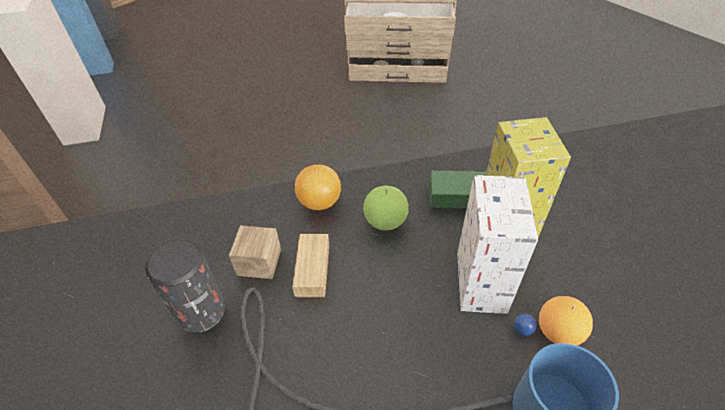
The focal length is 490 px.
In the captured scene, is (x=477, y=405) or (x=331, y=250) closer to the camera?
(x=477, y=405)

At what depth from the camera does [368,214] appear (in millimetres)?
716

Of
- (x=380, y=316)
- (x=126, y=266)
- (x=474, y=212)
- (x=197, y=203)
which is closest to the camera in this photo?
(x=474, y=212)

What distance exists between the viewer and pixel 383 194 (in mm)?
711

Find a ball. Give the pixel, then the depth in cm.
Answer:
(525, 325), 61.0 cm

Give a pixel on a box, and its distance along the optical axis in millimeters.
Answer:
[495, 243], 537 millimeters

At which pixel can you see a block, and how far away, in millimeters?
(451, 188), 755 millimeters

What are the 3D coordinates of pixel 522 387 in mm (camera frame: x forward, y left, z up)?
(531, -175, -200)

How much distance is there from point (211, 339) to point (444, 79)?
2.18 metres

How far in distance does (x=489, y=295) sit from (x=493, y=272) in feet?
0.17

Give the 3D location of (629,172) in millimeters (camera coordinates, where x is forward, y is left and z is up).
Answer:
(817, -450, 55)

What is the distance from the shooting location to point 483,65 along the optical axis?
2.67 meters

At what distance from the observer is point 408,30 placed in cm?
224.1

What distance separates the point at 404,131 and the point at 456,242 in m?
1.64

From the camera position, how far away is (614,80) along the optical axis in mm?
2551

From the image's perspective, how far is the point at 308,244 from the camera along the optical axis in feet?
2.29

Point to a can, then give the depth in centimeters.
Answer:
[185,285], 55.9 centimeters

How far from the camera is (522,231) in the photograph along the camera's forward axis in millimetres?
533

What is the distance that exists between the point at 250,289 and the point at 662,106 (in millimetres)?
2455

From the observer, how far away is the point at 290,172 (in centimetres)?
214.8

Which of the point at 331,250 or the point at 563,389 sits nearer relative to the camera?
the point at 563,389
